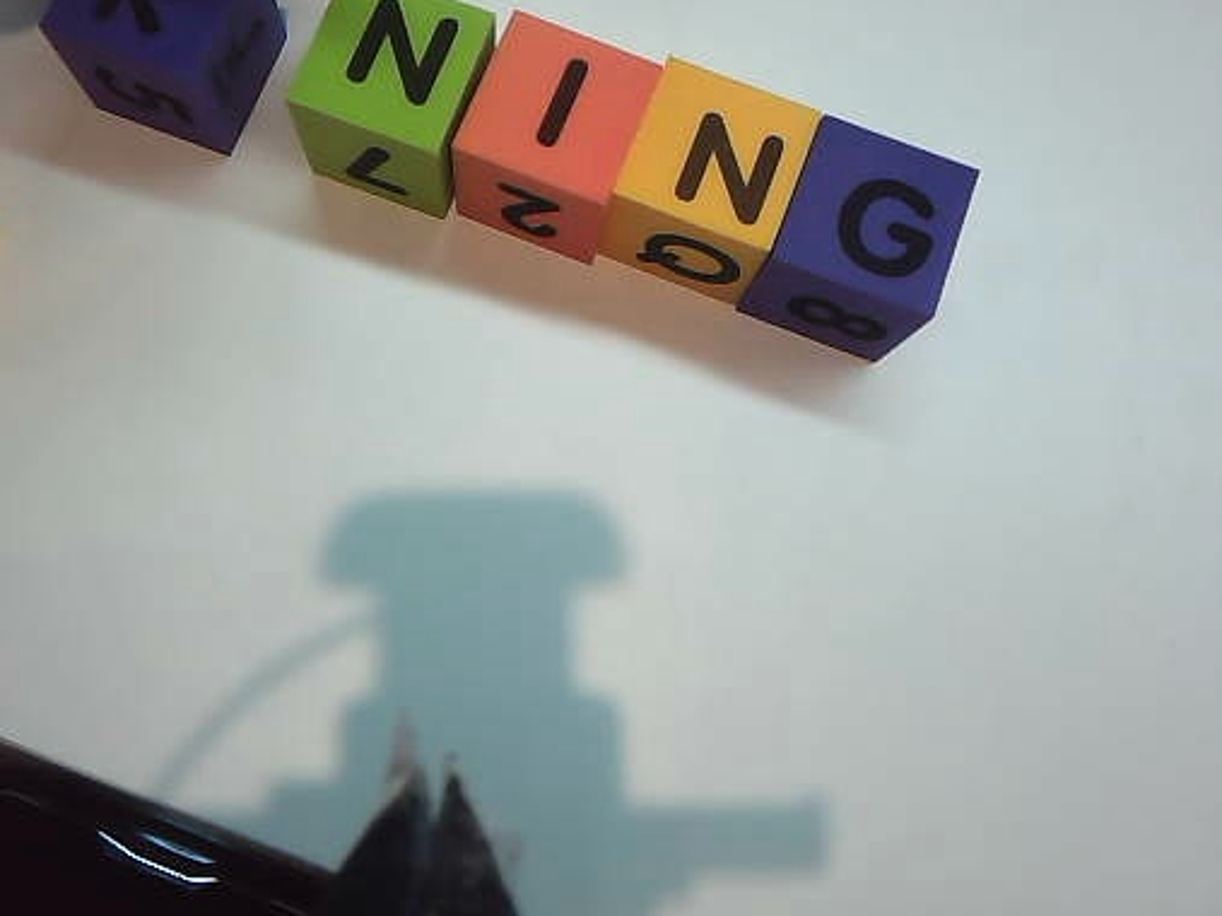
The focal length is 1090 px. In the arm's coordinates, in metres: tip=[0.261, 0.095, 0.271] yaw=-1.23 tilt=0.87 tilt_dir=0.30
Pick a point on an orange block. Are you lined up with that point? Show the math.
Orange block: pixel (560, 100)
Where the gripper would land, going straight down: (478, 753)
Offset right in the image ≈ 0.019 m
Offset up in the image ≈ 0.191 m
Image right, in the arm's axes = (cos(yaw), sin(yaw)) = (cos(-1.23), sin(-1.23)) = (0.334, -0.942)
Image up, in the arm's axes = (-sin(yaw), cos(yaw)) = (0.942, 0.334)
Move = offset right × image right + offset up × image up = 0.019 × (0.334, -0.942) + 0.191 × (0.942, 0.334) = (0.186, 0.046) m
New position = tip + move = (0.261, 0.095) + (0.186, 0.046) = (0.447, 0.141) m
Distance to move = √(0.186² + 0.046²) = 0.192 m
Lined up (within 0.02 m)? 0.192 ≥ 0.02, so no
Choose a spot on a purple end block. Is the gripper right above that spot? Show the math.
Purple end block: pixel (165, 18)
Where the gripper would land, going straight down: (478, 753)
Offset right in the image ≈ -0.103 m
Offset up in the image ≈ 0.213 m
Image right, in the arm's axes = (cos(yaw), sin(yaw)) = (cos(-1.23), sin(-1.23)) = (0.334, -0.942)
Image up, in the arm's axes = (-sin(yaw), cos(yaw)) = (0.942, 0.334)
Move = offset right × image right + offset up × image up = -0.103 × (0.334, -0.942) + 0.213 × (0.942, 0.334) = (0.166, 0.168) m
New position = tip + move = (0.261, 0.095) + (0.166, 0.168) = (0.427, 0.263) m
Distance to move = √(0.166² + 0.168²) = 0.236 m
Lined up (within 0.02 m)? 0.236 ≥ 0.02, so no
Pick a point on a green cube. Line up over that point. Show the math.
Green cube: pixel (394, 63)
Where the gripper would land, going straight down: (478, 753)
Offset right in the image ≈ -0.032 m
Offset up in the image ≈ 0.200 m
Image right, in the arm's axes = (cos(yaw), sin(yaw)) = (cos(-1.23), sin(-1.23)) = (0.334, -0.942)
Image up, in the arm's axes = (-sin(yaw), cos(yaw)) = (0.942, 0.334)
Move = offset right × image right + offset up × image up = -0.032 × (0.334, -0.942) + 0.200 × (0.942, 0.334) = (0.178, 0.097) m
New position = tip + move = (0.261, 0.095) + (0.178, 0.097) = (0.439, 0.192) m
Distance to move = √(0.178² + 0.097²) = 0.203 m
Lined up before moving (within 0.02 m)? 0.203 ≥ 0.02, so no
